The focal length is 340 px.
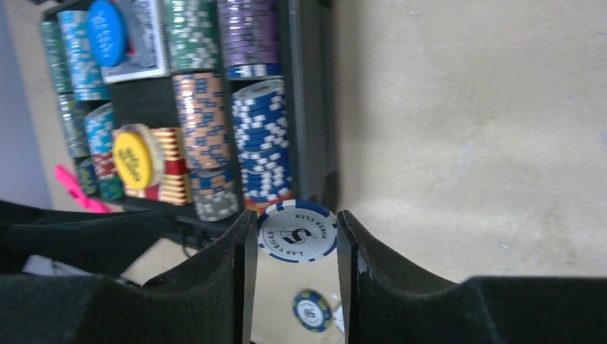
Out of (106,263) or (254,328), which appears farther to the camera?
(254,328)

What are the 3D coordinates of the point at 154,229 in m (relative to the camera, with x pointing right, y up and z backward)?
(-0.094, -0.037, -0.209)

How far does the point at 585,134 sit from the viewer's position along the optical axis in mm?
177

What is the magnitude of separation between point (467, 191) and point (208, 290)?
7.72 inches

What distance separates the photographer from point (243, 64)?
20.4 cm

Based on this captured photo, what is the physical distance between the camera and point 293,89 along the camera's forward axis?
0.207 m

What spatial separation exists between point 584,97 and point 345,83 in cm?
13.8

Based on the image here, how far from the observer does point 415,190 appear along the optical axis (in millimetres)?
234

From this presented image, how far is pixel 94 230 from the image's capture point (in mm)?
199

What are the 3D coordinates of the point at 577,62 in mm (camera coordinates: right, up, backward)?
(141, 56, -173)

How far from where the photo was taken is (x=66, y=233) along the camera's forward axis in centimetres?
19.5

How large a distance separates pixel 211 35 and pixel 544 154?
0.219 m

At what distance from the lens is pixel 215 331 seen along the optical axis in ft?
0.217

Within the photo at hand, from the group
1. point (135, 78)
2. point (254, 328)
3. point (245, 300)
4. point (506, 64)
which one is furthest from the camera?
point (254, 328)

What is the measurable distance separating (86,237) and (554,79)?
0.281m

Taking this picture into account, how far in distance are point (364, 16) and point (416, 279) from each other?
0.200 meters

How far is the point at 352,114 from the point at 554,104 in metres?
0.120

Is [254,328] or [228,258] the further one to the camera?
[254,328]

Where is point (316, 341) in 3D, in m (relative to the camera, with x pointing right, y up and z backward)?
(0.012, -0.163, -0.318)

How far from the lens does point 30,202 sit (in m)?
0.602

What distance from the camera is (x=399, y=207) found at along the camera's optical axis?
243mm

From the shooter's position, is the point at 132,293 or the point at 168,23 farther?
the point at 168,23

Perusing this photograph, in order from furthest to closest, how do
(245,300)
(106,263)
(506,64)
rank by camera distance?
(106,263), (506,64), (245,300)
